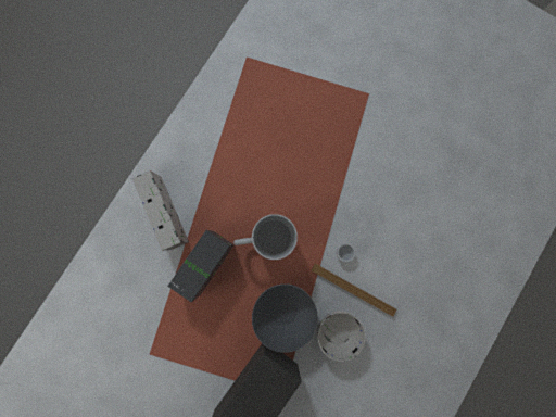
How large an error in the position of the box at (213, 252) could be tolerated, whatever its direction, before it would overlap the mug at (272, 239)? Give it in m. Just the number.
0.006
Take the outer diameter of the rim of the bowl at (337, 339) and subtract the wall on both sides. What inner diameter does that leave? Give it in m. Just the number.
0.084
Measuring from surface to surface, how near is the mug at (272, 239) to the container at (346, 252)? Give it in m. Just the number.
0.088
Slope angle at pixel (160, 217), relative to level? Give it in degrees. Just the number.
0
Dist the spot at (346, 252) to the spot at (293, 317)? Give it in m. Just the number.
0.165
